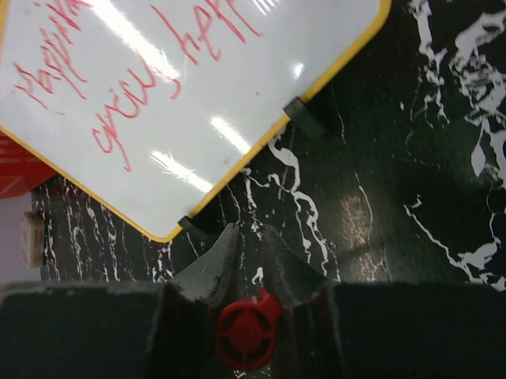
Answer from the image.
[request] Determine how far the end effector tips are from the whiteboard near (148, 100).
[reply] 149 mm
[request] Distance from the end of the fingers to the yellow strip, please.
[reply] 135 mm
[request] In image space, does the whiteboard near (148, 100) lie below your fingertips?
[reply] no
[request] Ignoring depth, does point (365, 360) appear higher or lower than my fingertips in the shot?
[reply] lower
